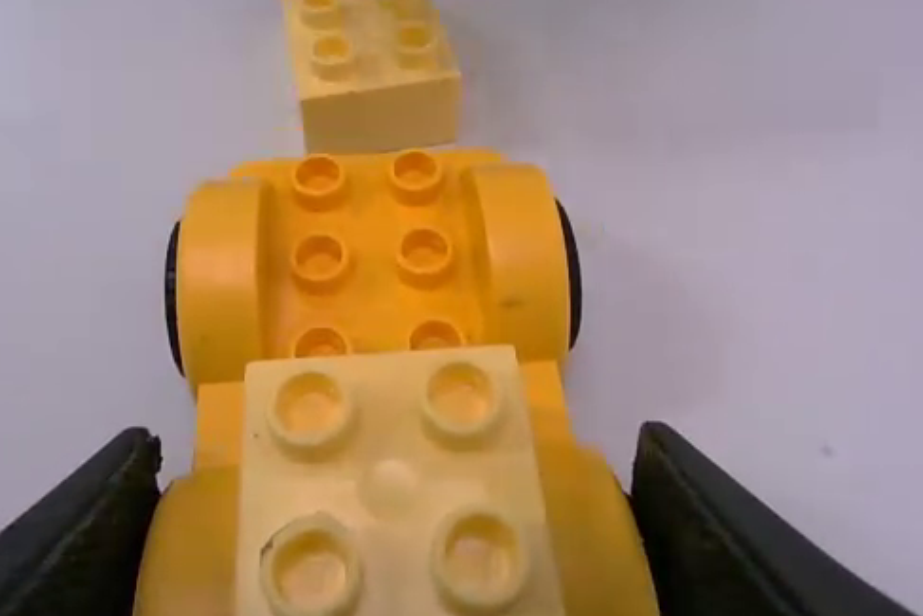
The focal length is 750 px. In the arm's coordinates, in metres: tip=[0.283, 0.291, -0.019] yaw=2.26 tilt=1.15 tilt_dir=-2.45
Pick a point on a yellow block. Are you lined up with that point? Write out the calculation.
Yellow block: pixel (414, 249)
Where the gripper would land if lowered vertically: (401, 472)
Error right in the picture ≈ 0.002 m
Error up in the picture ≈ 0.036 m
Picture right, in the arm's axes = (cos(yaw), sin(yaw)) = (cos(2.26), sin(2.26)) = (-0.636, 0.772)
Picture up, in the arm's axes = (-sin(yaw), cos(yaw)) = (-0.772, -0.636)
Move = error right · picture right + error up · picture up = 0.002 · (-0.636, 0.772) + 0.036 · (-0.772, -0.636) = (-0.029, -0.021) m
Goal = tip + move = (0.283, 0.291) + (-0.029, -0.021) = (0.254, 0.270) m
Distance to move = √((-0.029)² + (-0.021)²) = 0.036 m
Lined up (within 0.02 m)? 0.036 ≥ 0.02, so no
